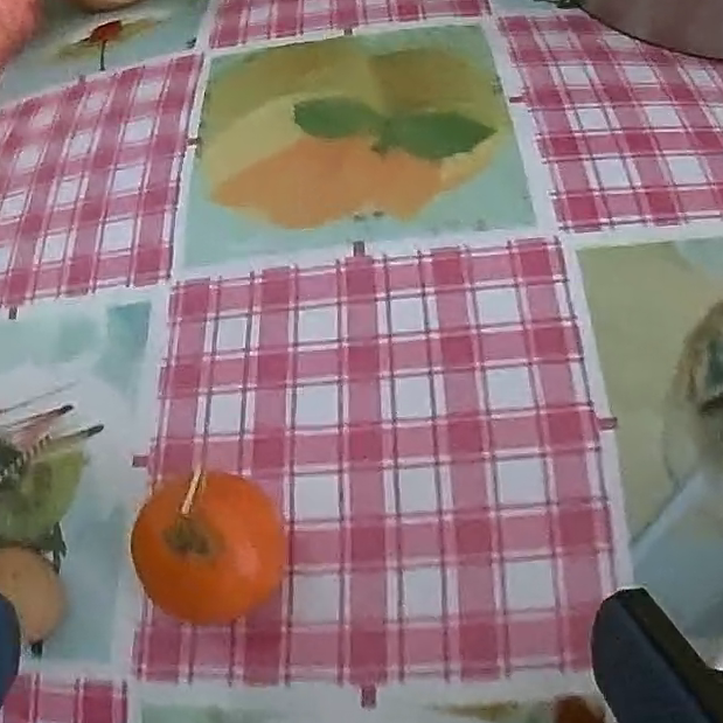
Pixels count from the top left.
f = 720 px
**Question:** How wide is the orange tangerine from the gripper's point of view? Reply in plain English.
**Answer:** In reality, the orange tangerine is 0.036 metres wide.

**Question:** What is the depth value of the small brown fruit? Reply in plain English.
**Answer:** The camera depth at the small brown fruit is 0.170 metres.

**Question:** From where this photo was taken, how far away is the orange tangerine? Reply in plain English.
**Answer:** The orange tangerine sits 0.153 metres from the camera.

